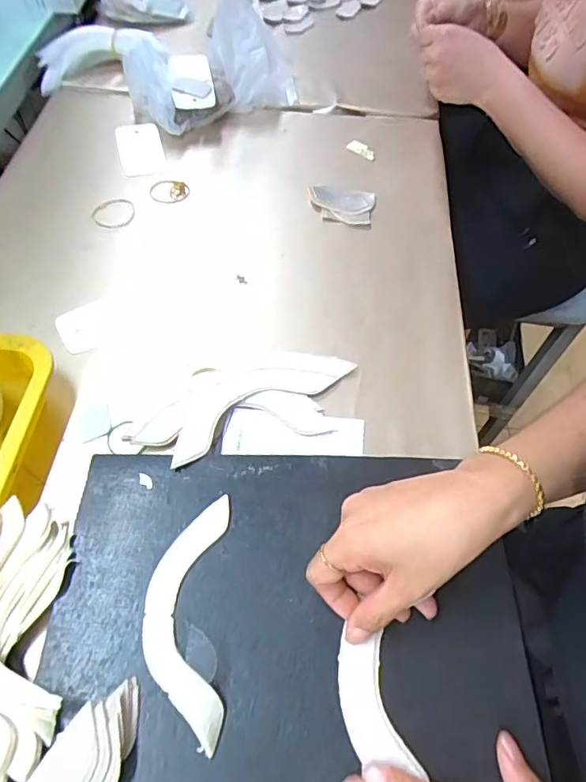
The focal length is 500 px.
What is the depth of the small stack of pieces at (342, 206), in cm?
58.2
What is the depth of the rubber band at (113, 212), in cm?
56.4
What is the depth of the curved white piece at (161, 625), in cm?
32.0
